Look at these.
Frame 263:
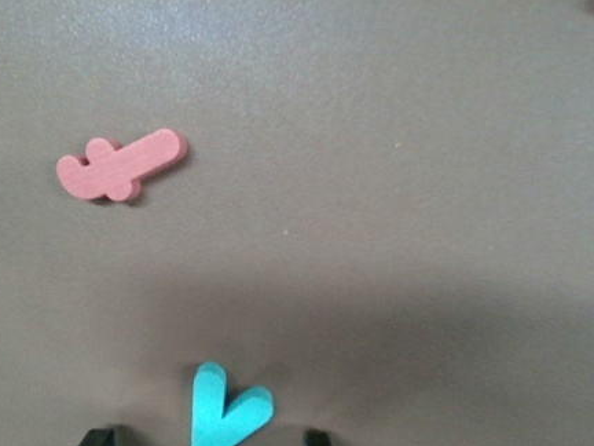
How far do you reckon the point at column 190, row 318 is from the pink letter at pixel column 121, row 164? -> 5 cm
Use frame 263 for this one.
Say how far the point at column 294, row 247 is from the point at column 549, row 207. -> 7 cm
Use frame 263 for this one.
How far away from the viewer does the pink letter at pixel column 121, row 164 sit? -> 14 cm
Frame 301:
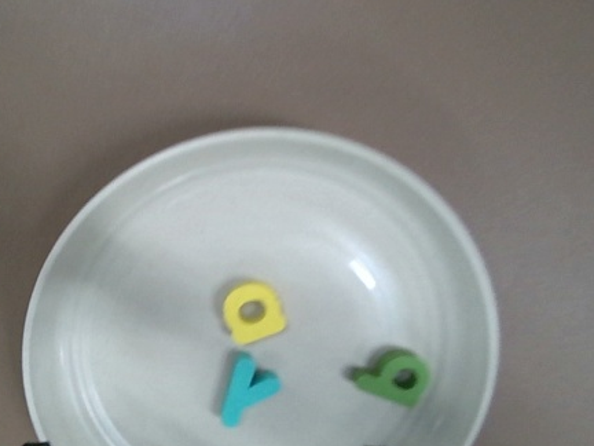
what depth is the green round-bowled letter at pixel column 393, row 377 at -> 25 cm
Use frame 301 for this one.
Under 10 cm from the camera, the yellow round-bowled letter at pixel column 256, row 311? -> No
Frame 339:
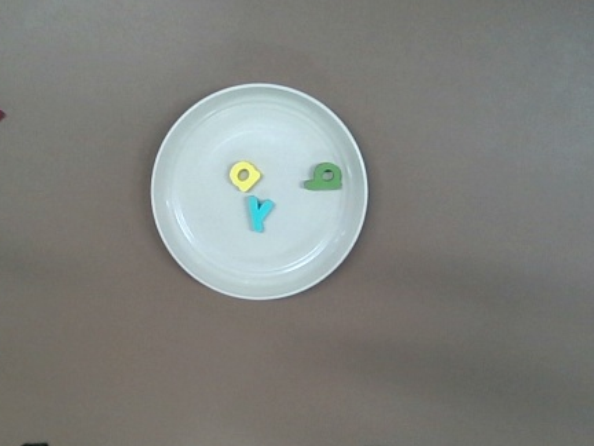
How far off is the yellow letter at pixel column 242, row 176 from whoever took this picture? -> 50 cm
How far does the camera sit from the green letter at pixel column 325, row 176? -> 51 cm
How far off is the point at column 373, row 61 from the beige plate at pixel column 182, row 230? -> 23 cm
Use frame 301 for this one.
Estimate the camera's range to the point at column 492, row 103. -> 24 cm
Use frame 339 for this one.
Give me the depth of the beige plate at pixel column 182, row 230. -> 51 cm
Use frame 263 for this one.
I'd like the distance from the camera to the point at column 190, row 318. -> 15 cm
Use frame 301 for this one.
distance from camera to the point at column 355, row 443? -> 25 cm
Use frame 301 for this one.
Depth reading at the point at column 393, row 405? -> 25 cm
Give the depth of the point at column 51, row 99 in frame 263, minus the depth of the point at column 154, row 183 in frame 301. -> -6 cm
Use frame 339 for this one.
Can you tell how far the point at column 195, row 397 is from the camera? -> 55 cm
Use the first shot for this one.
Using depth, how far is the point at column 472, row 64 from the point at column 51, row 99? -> 11 cm
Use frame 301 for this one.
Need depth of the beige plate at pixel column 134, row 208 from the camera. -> 21 cm
